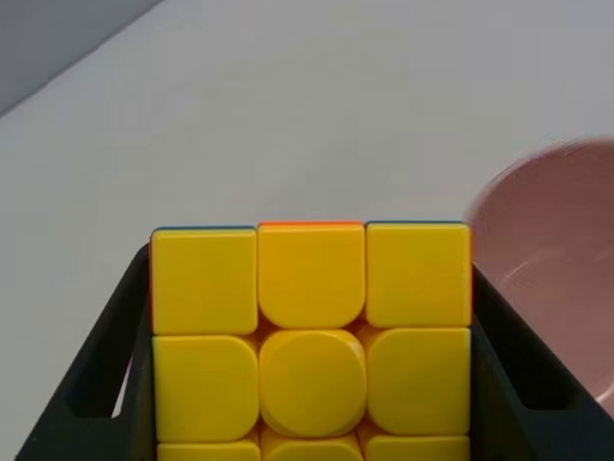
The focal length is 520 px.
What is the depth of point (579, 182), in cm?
24.3
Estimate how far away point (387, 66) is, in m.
0.35
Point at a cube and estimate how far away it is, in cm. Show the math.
Pixel: (202, 257)
Opposite edges: (151, 281), (256, 281)
Apparent span = 256 − 151 = 105 px
Real span ≈ 2.0 cm
Distance = focal length × real span / apparent span = 520 × 2.0 / 105 = 9.9 cm
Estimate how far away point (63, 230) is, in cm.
31.9
